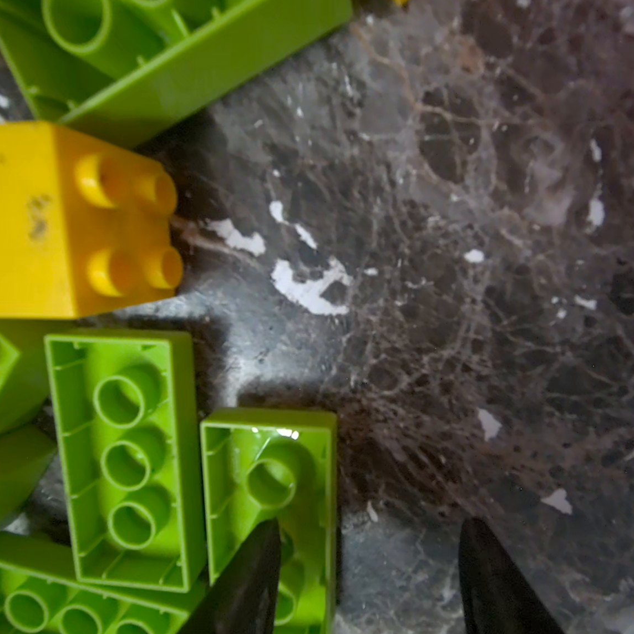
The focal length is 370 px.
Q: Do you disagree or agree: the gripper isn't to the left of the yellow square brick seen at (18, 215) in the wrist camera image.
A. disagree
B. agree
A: B.
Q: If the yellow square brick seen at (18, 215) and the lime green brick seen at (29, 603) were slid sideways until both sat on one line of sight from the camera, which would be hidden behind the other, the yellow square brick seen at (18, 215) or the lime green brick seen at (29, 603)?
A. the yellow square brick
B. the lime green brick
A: B.
